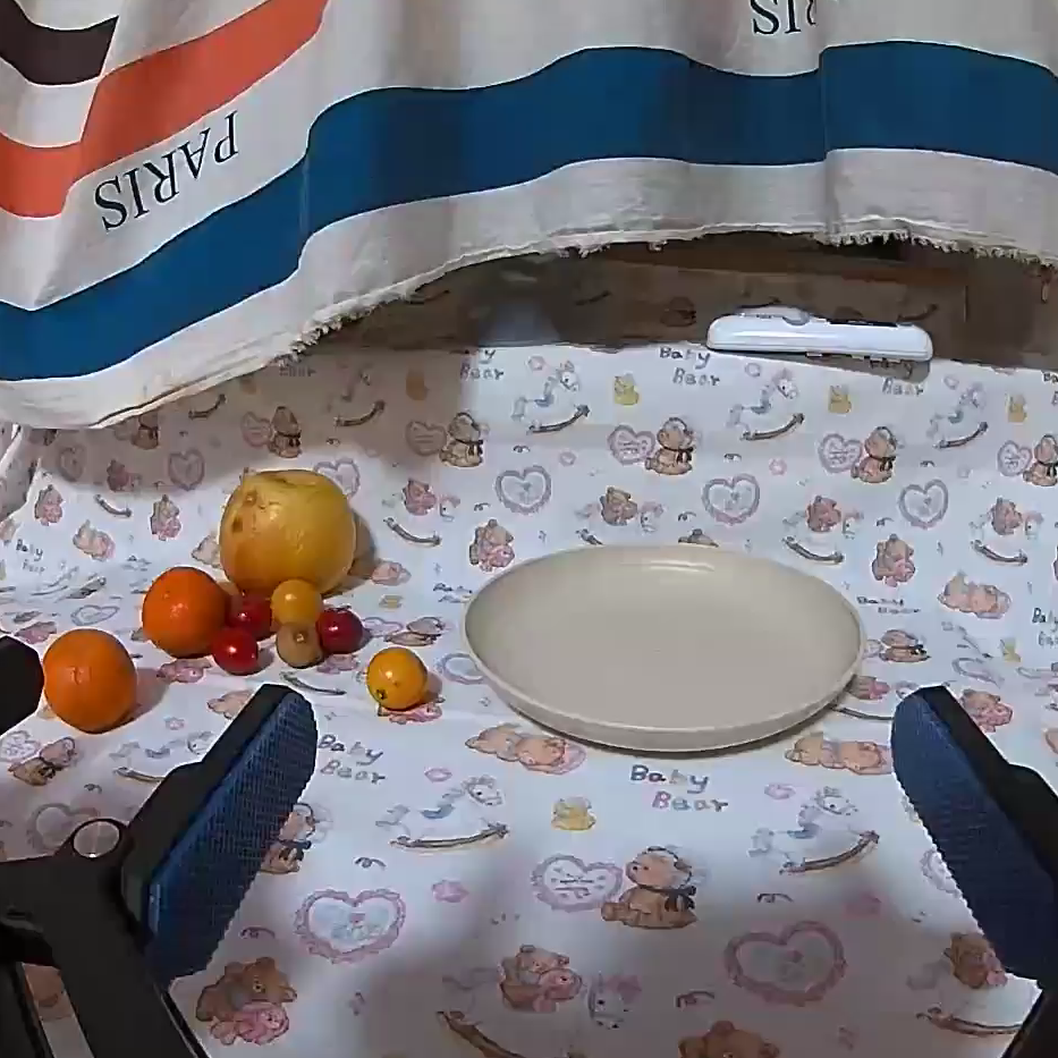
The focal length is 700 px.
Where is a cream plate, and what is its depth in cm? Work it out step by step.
Pixel: (615, 646)
Endpoints: (470, 648), (862, 648)
Size in pixels = 862 - 470 = 392 px
Physical size ~ 18.4 cm
Depth = focal length * physical size / size in pixels = 700 * 18.4 / 392 = 32.9 cm
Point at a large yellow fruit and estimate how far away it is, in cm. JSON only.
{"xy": [287, 524], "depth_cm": 37.1}
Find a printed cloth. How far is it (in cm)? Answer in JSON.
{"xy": [274, 27], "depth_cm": 33.3}
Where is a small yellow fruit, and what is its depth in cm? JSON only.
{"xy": [394, 677], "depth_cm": 28.8}
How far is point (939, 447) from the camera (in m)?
0.42
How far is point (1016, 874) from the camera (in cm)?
6.1
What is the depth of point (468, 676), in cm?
32.5
